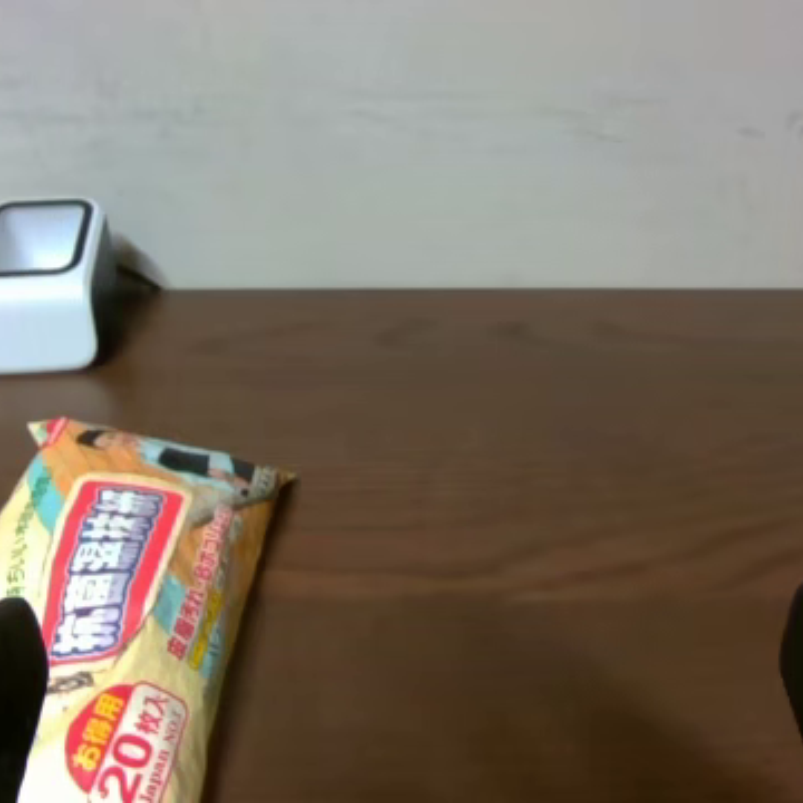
Sharing only one half of the picture, left or right, which half would mostly leave out the white barcode scanner?

right

Is it true that the white barcode scanner is anywhere but the right half of the image?

yes

